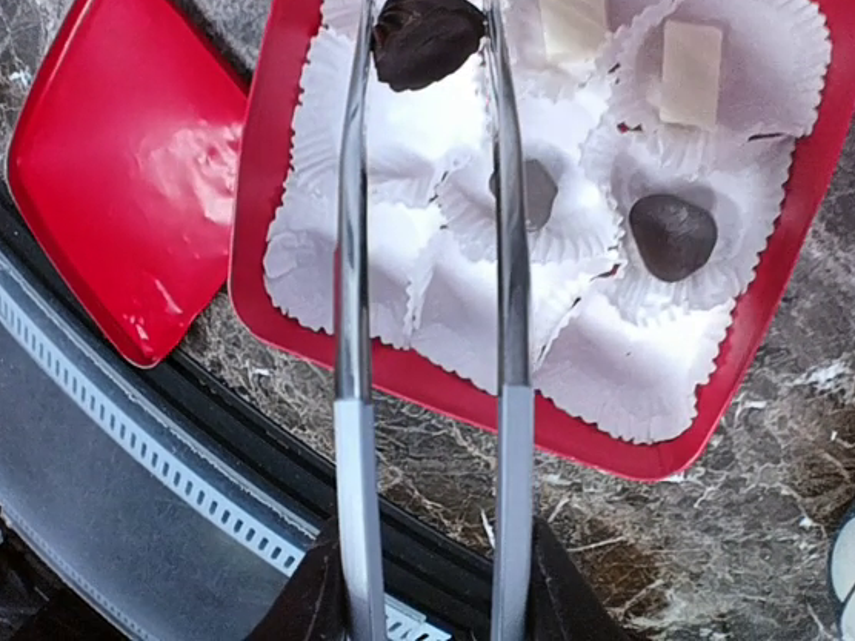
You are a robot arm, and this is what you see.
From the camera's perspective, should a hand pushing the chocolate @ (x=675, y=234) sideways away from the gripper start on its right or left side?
Left.

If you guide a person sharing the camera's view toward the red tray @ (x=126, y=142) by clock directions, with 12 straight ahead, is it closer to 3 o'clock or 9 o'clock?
9 o'clock.

